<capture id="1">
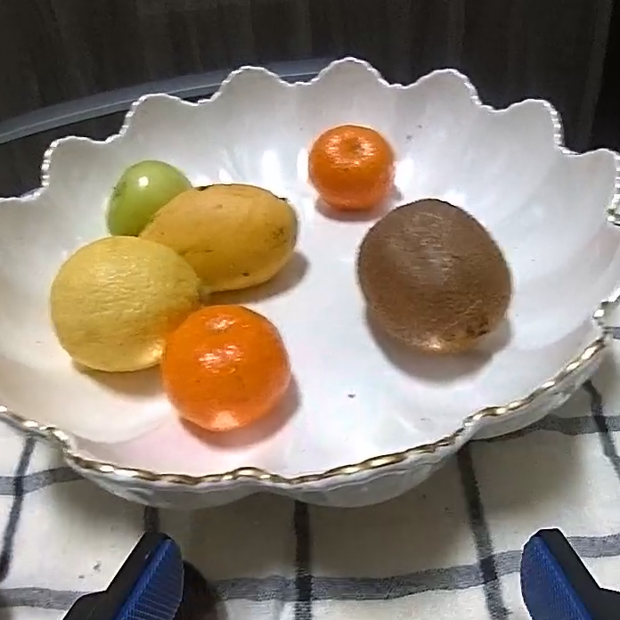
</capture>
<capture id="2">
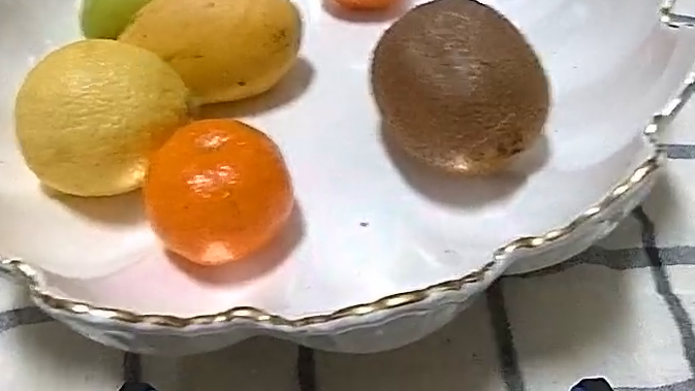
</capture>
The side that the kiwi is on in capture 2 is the right.
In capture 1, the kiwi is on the right.
